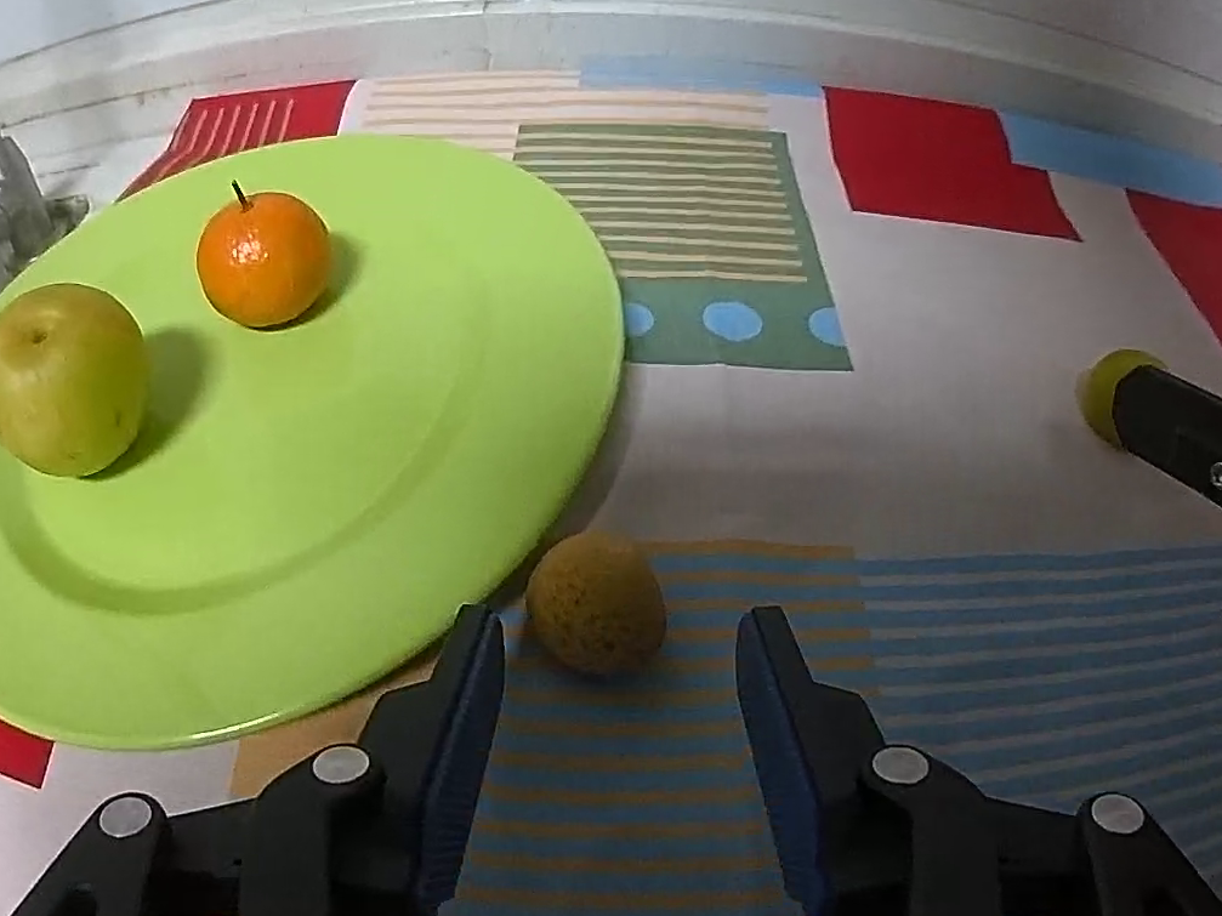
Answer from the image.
Q: Pulling a blind down over this picture from the top, which disappears first: the orange located at 266,244 or the small yellow fruit located at 597,610?
A: the orange
Q: In image terms, which way, left or right, should the gripper shift to go from the orange located at 266,244 over to the small yellow fruit located at 597,610?
A: right
Q: From the camera's view, to catch the orange located at 266,244 before it topples sideways into the small yellow fruit located at 597,610, put the support on its left or right side?
A: right
